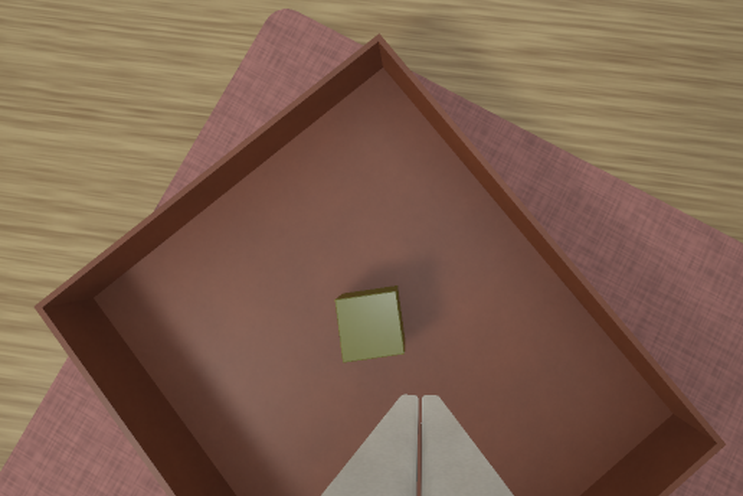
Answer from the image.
- In image terms, is the tray located at (261, 338) left of the end effector?
- Yep
- Estimate how much forward motion is left before the fingertips draw even with the tray located at (261, 338). Report lengths in mm. Tell me briefly.
- Around 136 mm to go.
- Left or right: which way must the jaws travel to line up with the block located at (370, 323)? Tell me briefly.
- Easy: left.
- Which one is less far from the gripper tips: pixel (444, 332) or pixel (190, 29)? Tell me briefly.
- pixel (444, 332)
- how far in front of the tool tip is the block located at (370, 323), along the approach
Report lengths in mm. Tell me briefly.
- 110 mm forward.
